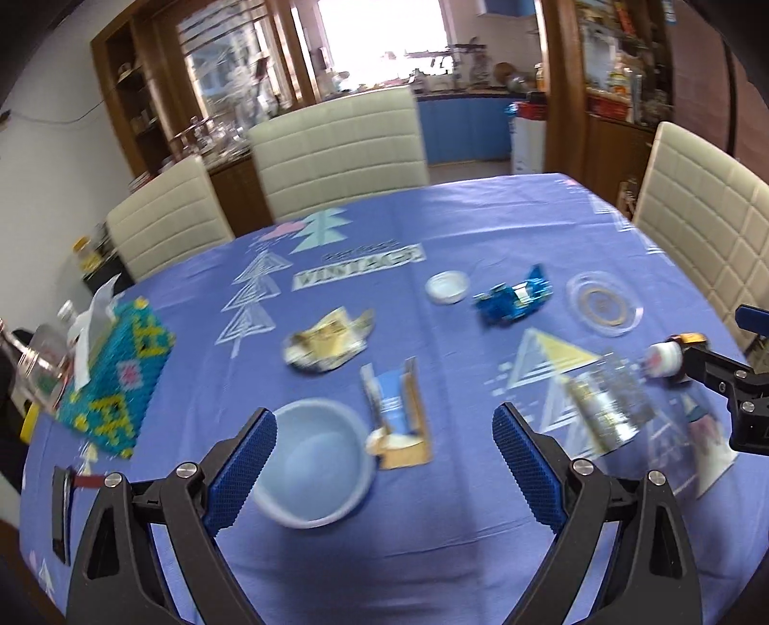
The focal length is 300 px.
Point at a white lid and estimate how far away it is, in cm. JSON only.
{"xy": [447, 286], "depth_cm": 30.2}
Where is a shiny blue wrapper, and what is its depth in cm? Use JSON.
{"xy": [514, 297], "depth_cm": 25.2}
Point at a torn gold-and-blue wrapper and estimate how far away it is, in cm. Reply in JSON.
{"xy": [402, 418], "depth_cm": 22.3}
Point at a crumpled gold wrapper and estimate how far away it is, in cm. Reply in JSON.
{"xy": [329, 343], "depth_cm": 26.9}
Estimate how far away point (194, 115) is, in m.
1.061
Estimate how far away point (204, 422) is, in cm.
25.0
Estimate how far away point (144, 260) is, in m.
0.664
